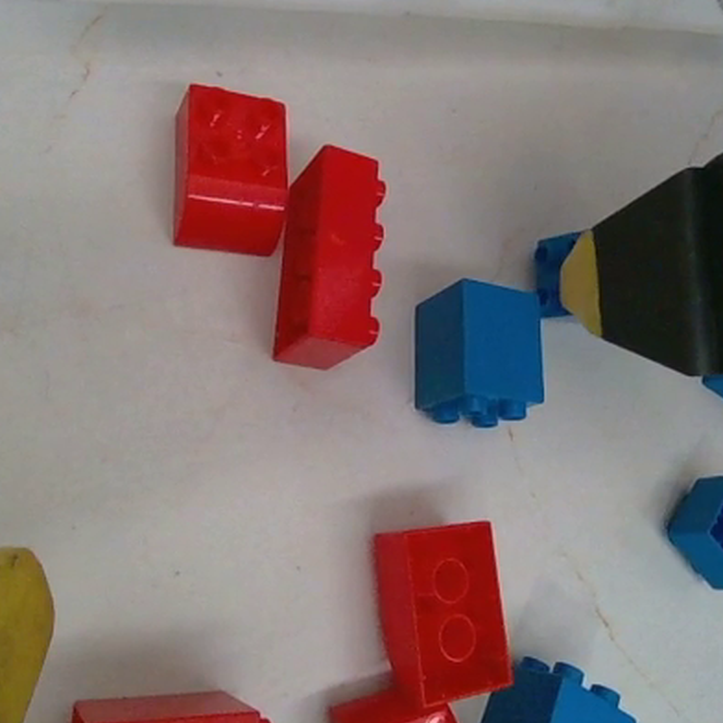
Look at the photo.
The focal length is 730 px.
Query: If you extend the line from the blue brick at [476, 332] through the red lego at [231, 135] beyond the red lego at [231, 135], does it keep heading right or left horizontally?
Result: left
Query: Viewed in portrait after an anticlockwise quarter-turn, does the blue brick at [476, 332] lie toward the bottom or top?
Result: top
